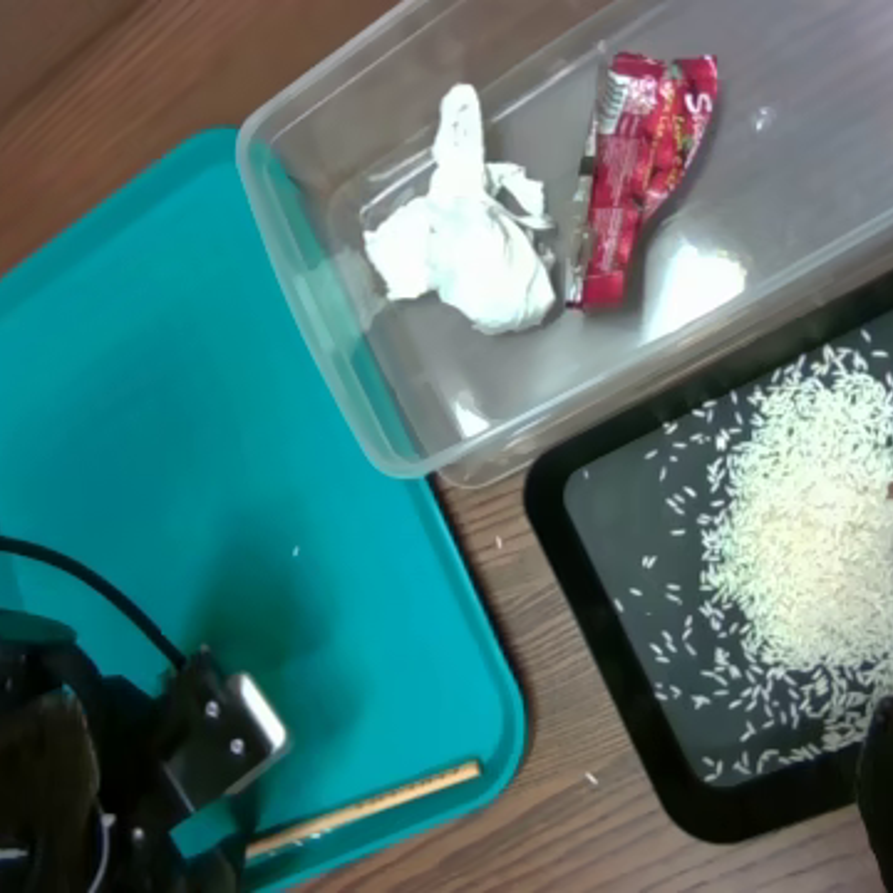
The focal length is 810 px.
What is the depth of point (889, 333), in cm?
36.1
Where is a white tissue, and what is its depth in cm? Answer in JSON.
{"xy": [455, 244], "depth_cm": 39.2}
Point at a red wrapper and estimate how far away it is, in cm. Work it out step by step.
Pixel: (658, 95)
Endpoints: (581, 166), (672, 189)
Span in pixels = √((672 - 581)² + (189 - 166)²) = 94 px
Real span ≈ 4.4 cm
Depth = focal length · real span / span in pixels = 810 · 4.4 / 94 = 37.9 cm
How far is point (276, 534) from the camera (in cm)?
45.9
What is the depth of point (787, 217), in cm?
37.7
